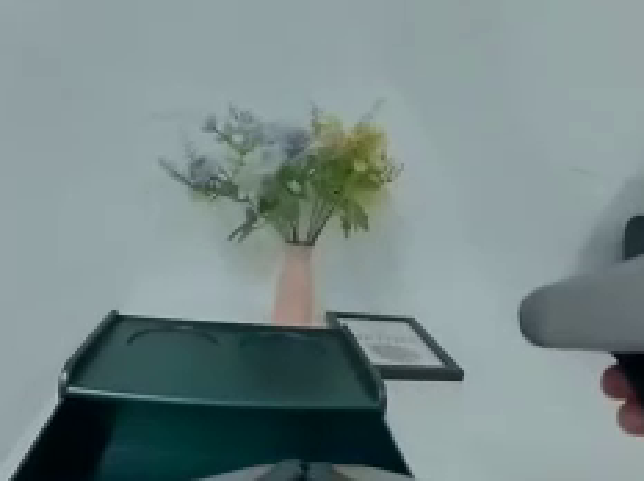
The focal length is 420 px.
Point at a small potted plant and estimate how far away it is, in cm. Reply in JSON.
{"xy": [297, 178], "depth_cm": 48.7}
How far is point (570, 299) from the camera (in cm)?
12.8
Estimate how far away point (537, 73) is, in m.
0.66
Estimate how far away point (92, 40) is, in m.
0.58
